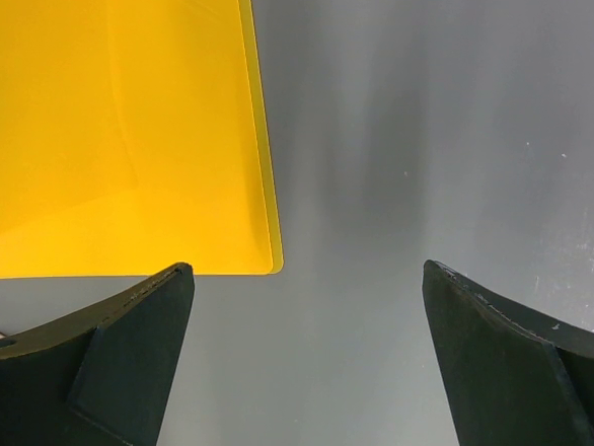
Say the depth of the yellow envelope near (116, 119). Answer in cm.

22.7

Distance from camera to point (488, 277): does it exceed 37 centimeters?

nope

depth from camera for point (322, 431)
Answer in cm.

23.5

Does point (559, 55) appear closer to the camera than point (279, 234) in this picture?

yep

Distance of point (557, 376) from camera < 9 centimeters?

yep

